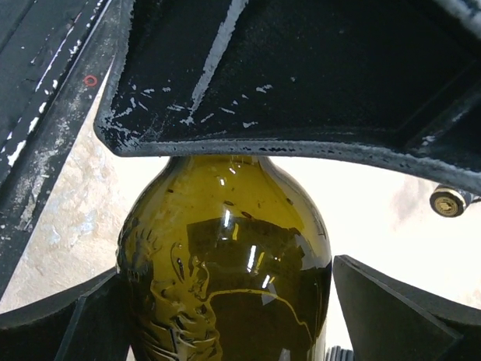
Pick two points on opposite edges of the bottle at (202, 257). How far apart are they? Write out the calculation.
True size ≈ 6.8 cm
Opposite edges: (117, 257), (331, 257)
Apparent size = 331 - 117 = 214 px
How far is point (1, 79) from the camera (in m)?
0.226
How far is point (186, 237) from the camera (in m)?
0.092
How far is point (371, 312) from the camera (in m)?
0.101
